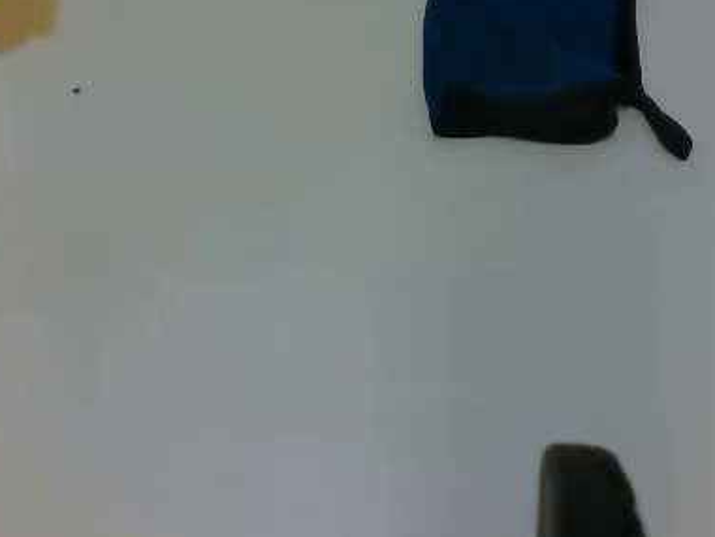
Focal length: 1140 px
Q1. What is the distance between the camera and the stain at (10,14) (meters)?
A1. Roughly 0.619 m from the viewpoint.

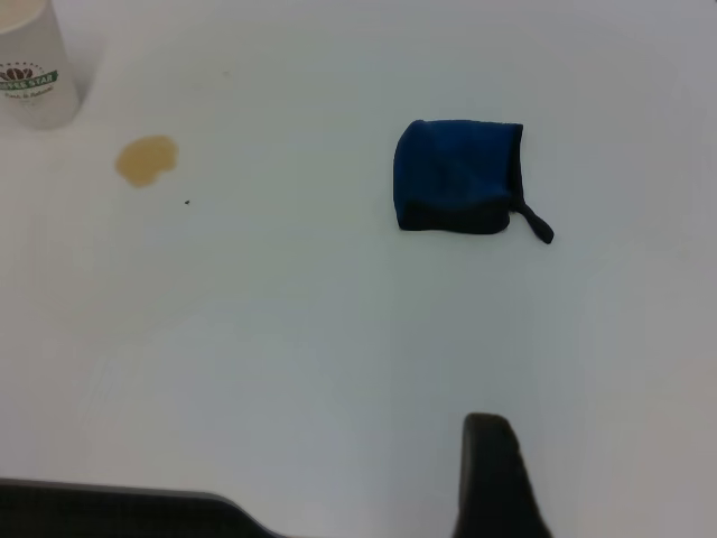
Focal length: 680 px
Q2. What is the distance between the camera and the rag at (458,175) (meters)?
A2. Roughly 0.608 m from the viewpoint.

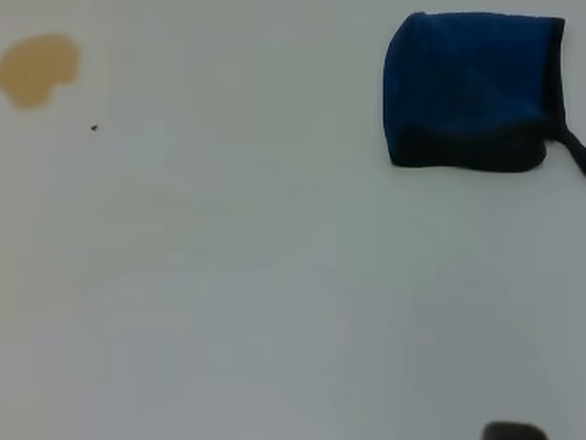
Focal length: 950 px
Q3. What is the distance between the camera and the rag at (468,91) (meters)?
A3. Roughly 0.605 m from the viewpoint.

